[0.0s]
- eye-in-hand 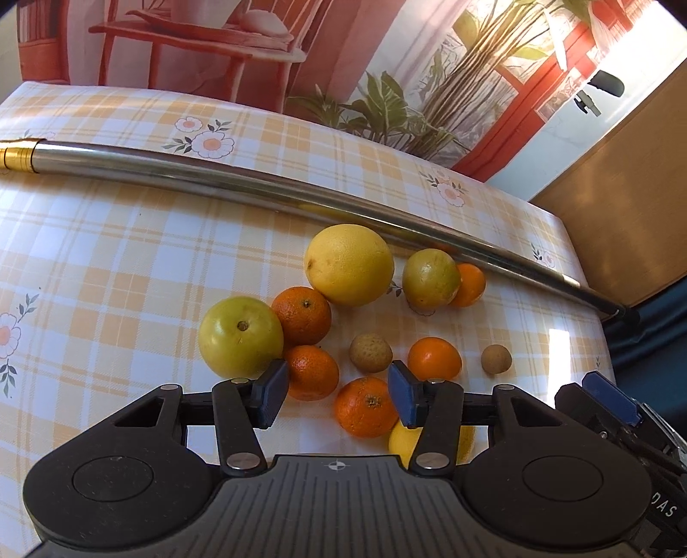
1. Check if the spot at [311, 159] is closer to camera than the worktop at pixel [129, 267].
no
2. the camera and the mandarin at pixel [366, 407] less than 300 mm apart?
yes
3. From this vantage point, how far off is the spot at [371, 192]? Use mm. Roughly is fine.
300
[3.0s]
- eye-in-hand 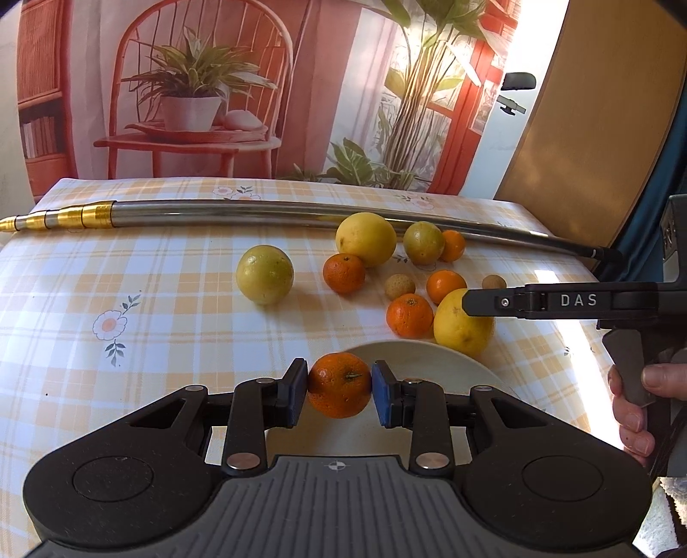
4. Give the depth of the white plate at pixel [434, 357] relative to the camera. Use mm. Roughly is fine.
226
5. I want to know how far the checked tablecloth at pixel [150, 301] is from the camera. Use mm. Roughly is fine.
235
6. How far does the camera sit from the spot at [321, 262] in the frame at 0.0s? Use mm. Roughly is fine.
193
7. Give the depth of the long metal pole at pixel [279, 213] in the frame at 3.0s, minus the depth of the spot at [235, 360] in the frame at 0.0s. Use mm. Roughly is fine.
182
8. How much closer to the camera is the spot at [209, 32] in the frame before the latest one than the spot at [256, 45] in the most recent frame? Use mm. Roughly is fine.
94
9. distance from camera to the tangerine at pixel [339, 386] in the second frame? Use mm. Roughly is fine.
135
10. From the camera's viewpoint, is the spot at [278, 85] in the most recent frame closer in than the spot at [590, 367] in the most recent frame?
no
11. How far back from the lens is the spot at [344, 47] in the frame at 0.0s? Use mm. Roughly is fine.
466
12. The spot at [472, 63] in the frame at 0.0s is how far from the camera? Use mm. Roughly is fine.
448
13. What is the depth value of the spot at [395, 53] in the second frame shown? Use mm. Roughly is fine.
563
